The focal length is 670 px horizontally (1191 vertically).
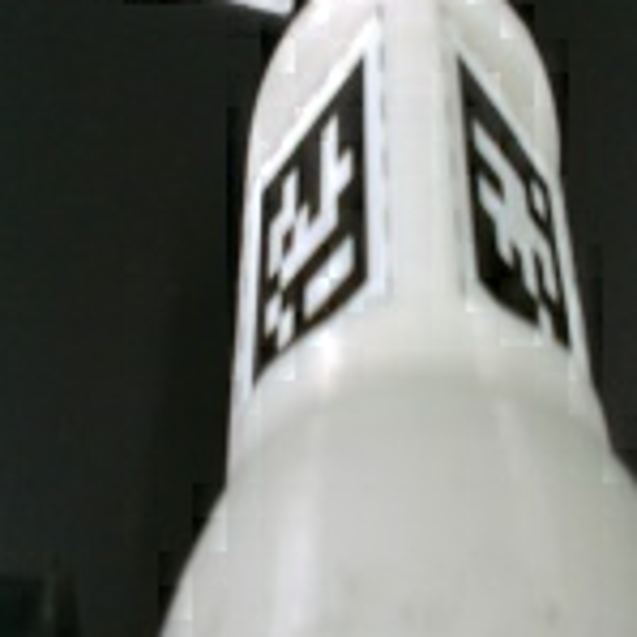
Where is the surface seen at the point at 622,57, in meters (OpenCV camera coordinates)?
(0.063, -0.030, 0.137)

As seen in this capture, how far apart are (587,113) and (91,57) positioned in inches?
3.91

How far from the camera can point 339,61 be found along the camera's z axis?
0.266ft

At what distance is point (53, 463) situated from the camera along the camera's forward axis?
0.113m

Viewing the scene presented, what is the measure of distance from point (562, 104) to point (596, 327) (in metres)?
0.028

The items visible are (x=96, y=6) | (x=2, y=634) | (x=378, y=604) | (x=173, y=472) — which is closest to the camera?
(x=378, y=604)

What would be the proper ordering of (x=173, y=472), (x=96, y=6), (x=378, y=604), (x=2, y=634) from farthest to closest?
(x=96, y=6), (x=173, y=472), (x=2, y=634), (x=378, y=604)

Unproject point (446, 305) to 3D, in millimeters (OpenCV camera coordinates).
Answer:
(12, -1, 64)

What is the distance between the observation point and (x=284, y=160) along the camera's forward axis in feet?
0.273

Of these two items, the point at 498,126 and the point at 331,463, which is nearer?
the point at 331,463

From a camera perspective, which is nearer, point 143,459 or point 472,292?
point 472,292

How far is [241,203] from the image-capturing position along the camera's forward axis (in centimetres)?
12.6

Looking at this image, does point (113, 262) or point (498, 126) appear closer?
point (498, 126)

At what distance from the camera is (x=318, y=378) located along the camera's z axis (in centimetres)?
6.3

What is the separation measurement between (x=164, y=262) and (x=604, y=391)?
0.259ft

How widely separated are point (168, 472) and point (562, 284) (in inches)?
2.60

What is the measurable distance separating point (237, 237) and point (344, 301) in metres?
0.060

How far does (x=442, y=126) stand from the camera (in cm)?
7.3

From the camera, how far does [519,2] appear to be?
0.141 m

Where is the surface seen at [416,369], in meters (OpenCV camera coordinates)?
(0.009, 0.003, 0.059)

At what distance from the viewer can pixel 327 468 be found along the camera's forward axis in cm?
5.5

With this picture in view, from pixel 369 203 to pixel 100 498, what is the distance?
62 millimetres

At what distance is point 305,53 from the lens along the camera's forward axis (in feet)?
0.259
